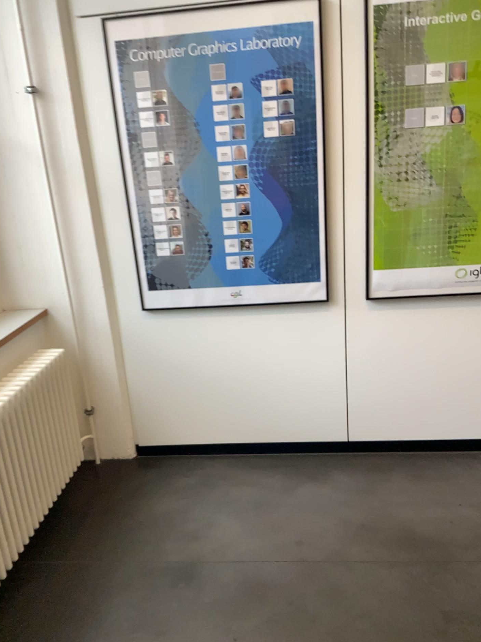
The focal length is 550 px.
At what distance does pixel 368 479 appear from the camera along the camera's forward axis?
8.68 ft

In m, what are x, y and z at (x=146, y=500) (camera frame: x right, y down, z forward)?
(-0.45, 0.85, 2.62)

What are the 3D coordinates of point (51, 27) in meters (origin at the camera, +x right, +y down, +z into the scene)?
(-0.80, -1.25, 2.31)

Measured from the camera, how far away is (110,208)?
8.41ft

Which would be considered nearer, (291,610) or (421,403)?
(291,610)

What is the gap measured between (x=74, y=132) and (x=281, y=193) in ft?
3.18

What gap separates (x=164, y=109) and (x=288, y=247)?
825 mm

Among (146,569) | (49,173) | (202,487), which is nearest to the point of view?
(146,569)

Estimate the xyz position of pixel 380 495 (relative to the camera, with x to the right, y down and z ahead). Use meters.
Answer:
(0.65, 0.80, 2.53)

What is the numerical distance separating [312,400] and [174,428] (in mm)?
745

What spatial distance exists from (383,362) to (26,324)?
1713 mm

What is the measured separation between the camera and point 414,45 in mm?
2223

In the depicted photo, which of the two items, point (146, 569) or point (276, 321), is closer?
point (146, 569)

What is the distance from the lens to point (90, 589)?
2106 mm

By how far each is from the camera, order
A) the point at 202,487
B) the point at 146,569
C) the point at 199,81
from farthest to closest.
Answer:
the point at 202,487 > the point at 199,81 > the point at 146,569

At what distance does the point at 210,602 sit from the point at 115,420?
1165 millimetres

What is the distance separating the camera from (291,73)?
7.55 feet

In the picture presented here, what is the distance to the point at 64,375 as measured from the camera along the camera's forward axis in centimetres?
257

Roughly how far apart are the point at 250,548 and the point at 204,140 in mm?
1755

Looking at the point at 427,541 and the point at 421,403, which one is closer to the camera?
the point at 427,541

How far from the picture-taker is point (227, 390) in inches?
111

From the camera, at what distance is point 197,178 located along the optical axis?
2471 mm

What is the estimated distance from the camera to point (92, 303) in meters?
2.70
